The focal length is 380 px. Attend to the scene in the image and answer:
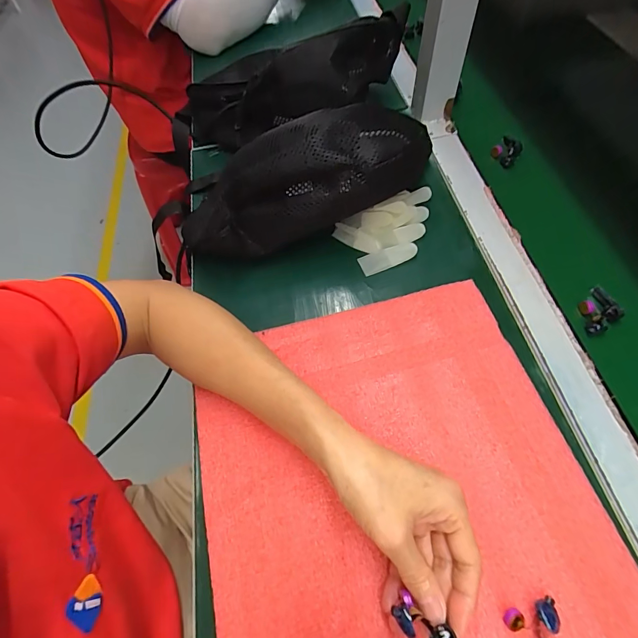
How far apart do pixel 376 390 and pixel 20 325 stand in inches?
9.64

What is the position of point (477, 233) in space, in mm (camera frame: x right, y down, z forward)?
(164, -88, 394)

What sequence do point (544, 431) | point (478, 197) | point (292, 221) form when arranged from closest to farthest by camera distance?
point (544, 431), point (292, 221), point (478, 197)

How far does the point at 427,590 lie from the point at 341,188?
0.302 m

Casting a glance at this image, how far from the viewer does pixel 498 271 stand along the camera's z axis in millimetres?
370

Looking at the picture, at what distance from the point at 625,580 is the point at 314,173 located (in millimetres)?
361

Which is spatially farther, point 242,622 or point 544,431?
point 544,431

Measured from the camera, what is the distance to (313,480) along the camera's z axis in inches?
11.13

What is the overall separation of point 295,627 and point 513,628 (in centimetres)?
13.1

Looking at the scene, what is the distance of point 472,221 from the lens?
1.323ft

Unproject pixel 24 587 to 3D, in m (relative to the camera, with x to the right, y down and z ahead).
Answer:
(-0.140, 0.127, 0.182)

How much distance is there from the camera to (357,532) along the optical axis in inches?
10.38

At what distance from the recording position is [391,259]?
0.385 m

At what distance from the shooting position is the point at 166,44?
68.5cm

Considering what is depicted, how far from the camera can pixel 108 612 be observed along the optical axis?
0.227 meters

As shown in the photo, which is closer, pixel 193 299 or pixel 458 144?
pixel 193 299

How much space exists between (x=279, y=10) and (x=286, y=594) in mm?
844

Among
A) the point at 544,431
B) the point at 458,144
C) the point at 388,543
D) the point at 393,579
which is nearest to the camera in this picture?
the point at 388,543

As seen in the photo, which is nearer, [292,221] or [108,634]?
[108,634]

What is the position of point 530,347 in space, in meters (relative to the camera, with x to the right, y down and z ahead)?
(0.182, 0.024, 0.329)

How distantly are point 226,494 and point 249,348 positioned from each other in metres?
0.109

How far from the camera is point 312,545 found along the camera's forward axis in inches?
10.32

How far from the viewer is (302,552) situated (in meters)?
0.260
